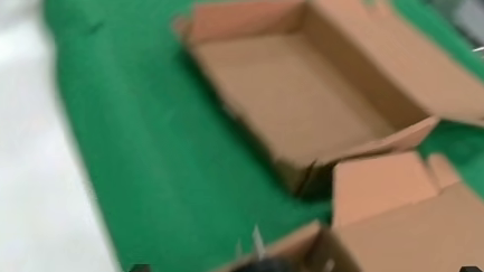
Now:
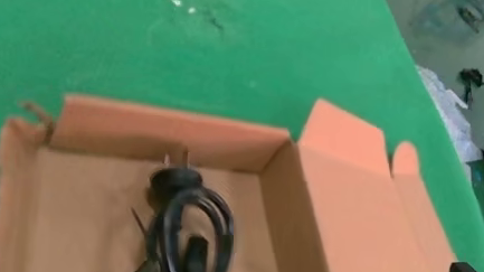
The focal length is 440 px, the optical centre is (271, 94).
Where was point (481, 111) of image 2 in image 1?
[444, 4]
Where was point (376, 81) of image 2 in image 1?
out of view
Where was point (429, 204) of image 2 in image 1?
[409, 24]
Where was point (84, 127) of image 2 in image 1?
[203, 22]
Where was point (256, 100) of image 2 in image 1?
hidden
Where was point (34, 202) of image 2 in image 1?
[198, 64]
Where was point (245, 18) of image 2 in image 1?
out of view
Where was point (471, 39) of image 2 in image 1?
out of view
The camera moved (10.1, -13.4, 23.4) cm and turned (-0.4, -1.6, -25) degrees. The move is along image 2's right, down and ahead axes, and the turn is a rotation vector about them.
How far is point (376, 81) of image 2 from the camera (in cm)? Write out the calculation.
In image 1: out of view, so can't triangulate
Depth by eye ≈ 58.6 cm
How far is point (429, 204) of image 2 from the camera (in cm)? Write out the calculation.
In image 1: (409, 24)
Lens distortion: small
With the camera's turn undone = (409, 24) rotated by (0.4, 1.6, 25) degrees = (440, 88)
Parallax in y = 88 - 204 = -116 px
Pixels from centre = 88 - 94 = -6 px
Depth = (focal length · move down - pixels from centre · move ahead) / parallax = (440 · (-13.4) - (-6) · 23.4) / (-116) = (-5896 - (-140.4)) / (-116) = -5755.6 / (-116) = 49.6 cm
